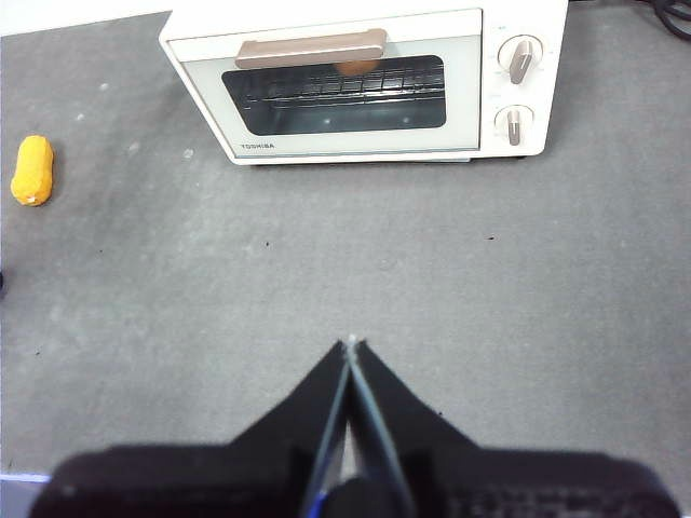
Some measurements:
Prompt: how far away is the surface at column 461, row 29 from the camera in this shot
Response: 0.411m

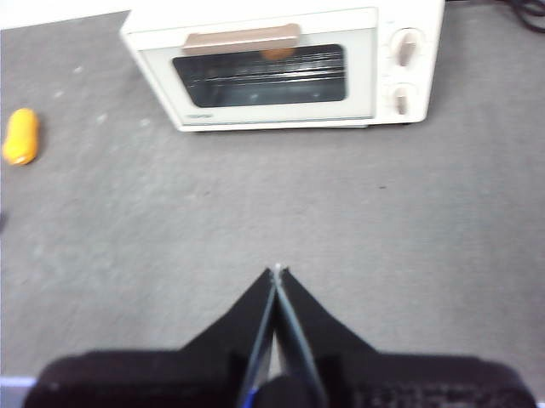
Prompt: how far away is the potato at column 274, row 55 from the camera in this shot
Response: 0.466m

